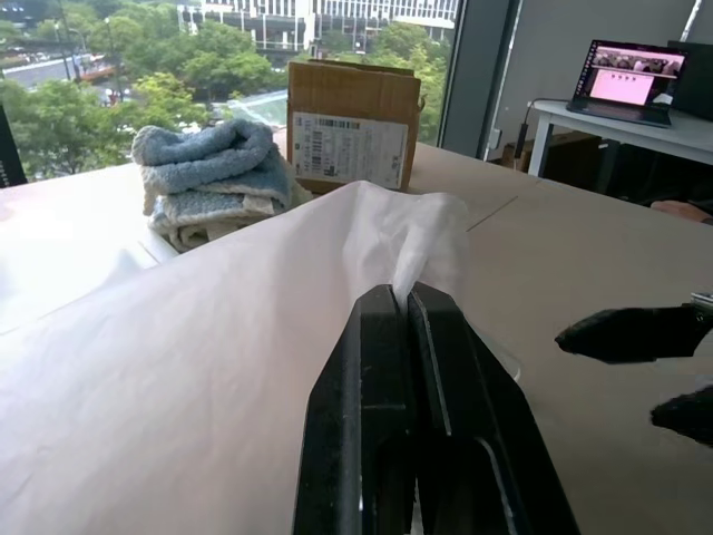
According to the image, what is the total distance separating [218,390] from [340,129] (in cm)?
39.1

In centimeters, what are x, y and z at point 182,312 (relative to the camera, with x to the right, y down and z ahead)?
(-4.6, 1.2, 11.3)

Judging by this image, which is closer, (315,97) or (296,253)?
(296,253)

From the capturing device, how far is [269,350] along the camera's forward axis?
0.343ft

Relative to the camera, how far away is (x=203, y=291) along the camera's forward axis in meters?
0.119

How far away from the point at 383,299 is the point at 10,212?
47.7 cm

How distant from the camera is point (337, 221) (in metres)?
0.129

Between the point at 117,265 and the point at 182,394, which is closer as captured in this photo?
the point at 182,394

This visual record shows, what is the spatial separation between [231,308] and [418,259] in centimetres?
4.9

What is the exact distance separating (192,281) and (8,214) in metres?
0.409

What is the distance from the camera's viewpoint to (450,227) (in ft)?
0.389

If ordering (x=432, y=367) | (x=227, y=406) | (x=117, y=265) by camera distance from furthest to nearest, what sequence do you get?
(x=117, y=265), (x=227, y=406), (x=432, y=367)

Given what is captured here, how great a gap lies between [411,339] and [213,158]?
316 mm

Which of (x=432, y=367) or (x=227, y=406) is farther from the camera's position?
(x=227, y=406)

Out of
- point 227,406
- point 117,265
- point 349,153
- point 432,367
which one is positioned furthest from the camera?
point 349,153

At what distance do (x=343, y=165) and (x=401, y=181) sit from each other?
6.6 cm

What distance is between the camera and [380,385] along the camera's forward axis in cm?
6.3

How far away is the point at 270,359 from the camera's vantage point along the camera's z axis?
10.3cm

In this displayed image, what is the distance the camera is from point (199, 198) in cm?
34.5

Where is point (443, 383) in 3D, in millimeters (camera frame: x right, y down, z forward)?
(12, 17, 63)

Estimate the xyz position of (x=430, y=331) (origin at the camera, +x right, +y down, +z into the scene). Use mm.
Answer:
(11, 11, 72)

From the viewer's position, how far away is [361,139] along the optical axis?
456mm

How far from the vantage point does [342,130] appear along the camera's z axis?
45.1 cm
